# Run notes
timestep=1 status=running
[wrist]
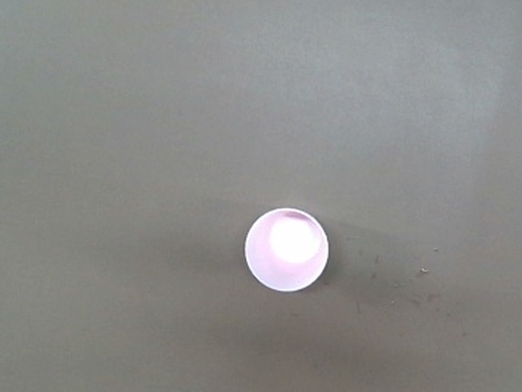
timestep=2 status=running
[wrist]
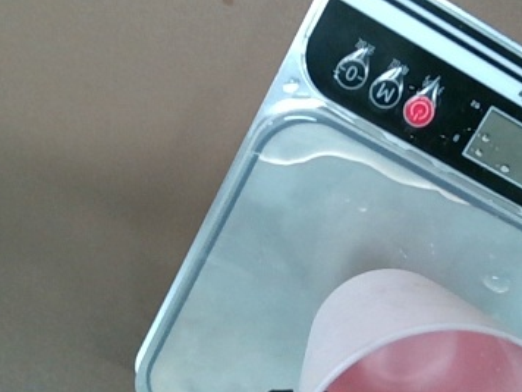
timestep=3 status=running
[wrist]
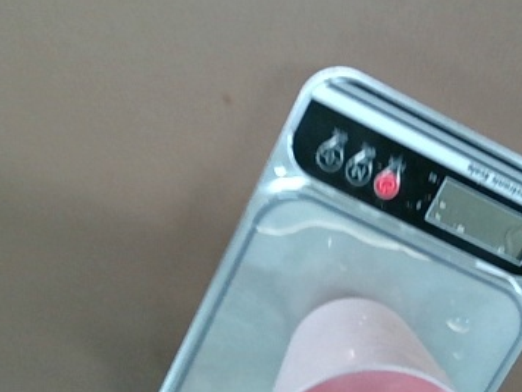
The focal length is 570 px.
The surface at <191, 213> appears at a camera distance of 28.9 cm.
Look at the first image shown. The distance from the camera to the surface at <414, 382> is 59.2 cm.
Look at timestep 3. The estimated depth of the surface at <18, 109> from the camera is 28.3 cm.
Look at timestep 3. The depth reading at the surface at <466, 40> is 25.9 cm.
